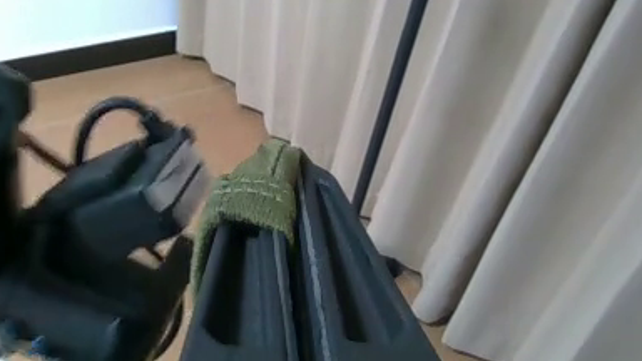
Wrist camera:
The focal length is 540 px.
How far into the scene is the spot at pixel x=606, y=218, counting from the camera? It's roughly 85.6 centimetres from the lens.
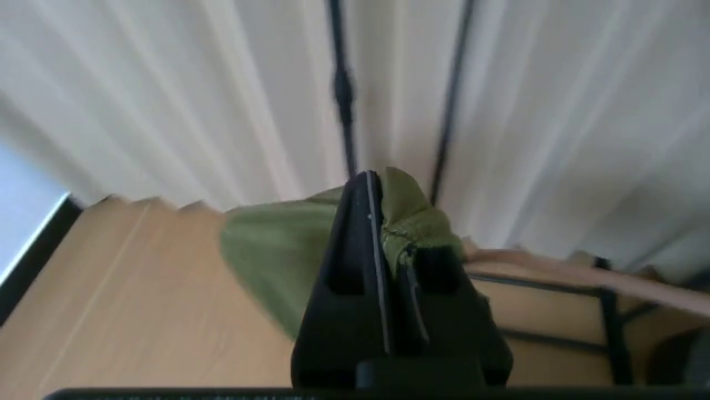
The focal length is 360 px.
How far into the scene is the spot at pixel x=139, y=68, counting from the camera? It's roughly 81.1 centimetres from the lens.
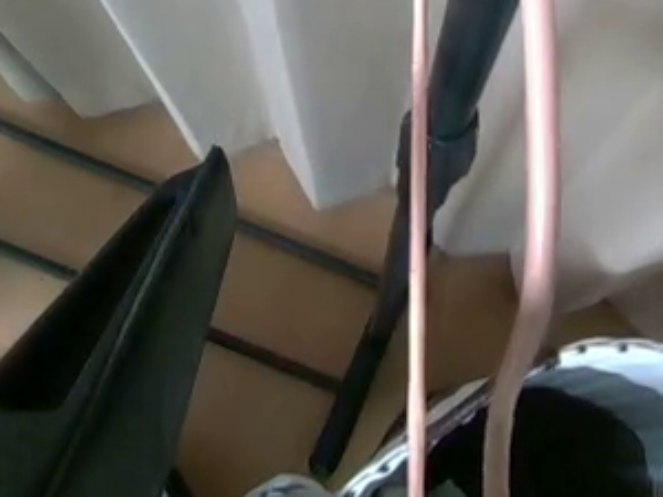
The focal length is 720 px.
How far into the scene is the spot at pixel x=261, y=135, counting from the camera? It's roughly 106.8 centimetres from the lens.
